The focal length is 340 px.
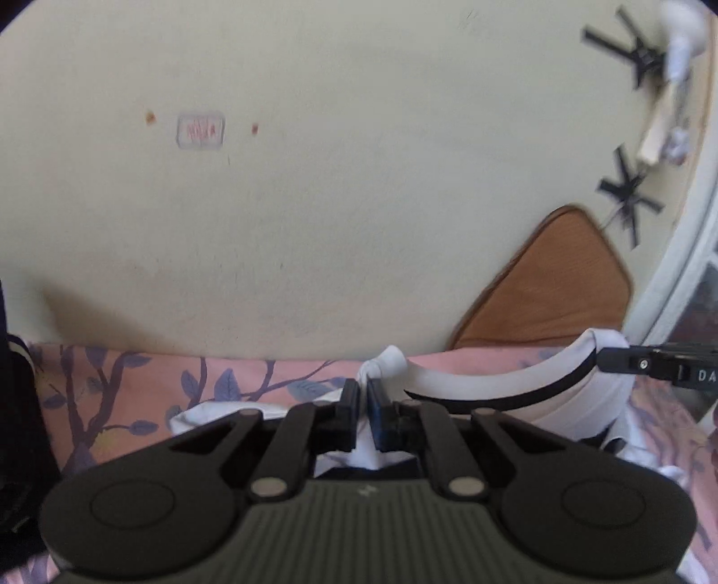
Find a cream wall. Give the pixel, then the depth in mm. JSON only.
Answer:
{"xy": [314, 202], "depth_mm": 242}

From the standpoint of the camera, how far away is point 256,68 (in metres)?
0.170

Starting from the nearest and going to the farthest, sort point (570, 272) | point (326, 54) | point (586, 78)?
point (326, 54) → point (586, 78) → point (570, 272)

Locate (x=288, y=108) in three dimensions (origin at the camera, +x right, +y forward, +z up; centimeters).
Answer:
(-5.4, 19.4, 13.5)

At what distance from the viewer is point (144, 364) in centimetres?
25.4

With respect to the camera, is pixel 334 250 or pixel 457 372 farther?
pixel 457 372

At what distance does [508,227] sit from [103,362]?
41.0 cm

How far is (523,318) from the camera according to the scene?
364 mm

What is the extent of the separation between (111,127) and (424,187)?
24.8 centimetres

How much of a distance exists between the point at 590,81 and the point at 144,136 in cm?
39.9

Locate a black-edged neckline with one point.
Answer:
(516, 387)

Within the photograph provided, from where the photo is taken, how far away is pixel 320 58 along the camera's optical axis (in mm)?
177

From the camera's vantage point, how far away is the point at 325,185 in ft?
0.772

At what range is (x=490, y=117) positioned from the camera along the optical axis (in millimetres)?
231

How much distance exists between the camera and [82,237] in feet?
0.632

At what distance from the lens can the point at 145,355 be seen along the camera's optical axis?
262 millimetres

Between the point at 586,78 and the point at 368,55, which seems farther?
the point at 586,78

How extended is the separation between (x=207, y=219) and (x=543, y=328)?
390 mm

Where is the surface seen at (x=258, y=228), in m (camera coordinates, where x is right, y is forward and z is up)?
(-0.083, 0.241, 0.060)
